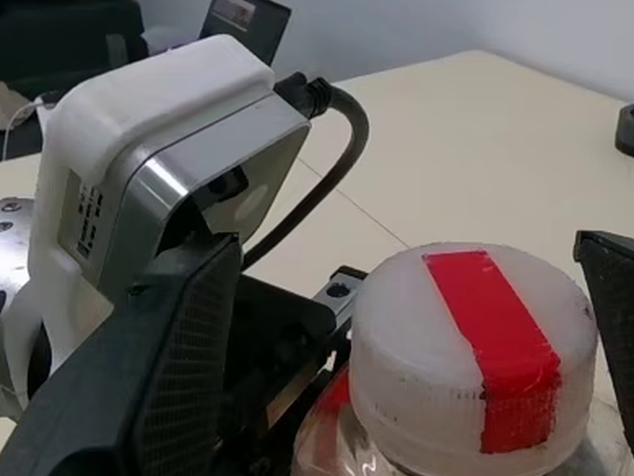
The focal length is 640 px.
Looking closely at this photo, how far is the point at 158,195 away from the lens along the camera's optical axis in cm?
10.6

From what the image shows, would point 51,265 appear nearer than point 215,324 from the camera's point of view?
No

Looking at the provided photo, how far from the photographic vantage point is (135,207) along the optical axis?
108mm

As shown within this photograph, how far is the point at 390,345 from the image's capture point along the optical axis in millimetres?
87

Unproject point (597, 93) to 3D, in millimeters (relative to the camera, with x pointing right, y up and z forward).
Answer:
(307, 158, 674)

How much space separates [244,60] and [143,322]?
0.225ft

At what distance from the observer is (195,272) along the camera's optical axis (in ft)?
0.271

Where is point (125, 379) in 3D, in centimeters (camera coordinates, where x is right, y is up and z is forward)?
(-1.9, -1.4, 6.5)

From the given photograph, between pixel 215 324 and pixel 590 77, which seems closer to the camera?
pixel 215 324

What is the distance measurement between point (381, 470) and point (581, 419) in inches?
1.28

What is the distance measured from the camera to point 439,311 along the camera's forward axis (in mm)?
90

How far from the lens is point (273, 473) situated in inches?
5.22

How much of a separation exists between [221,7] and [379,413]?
92.3 cm

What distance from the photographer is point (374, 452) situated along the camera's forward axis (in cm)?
10.5

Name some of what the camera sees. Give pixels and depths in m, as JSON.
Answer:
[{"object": "red-and-white cap", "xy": [472, 356], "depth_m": 0.083}]

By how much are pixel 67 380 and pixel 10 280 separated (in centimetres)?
12.6

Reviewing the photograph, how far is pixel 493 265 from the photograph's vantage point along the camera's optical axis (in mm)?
98
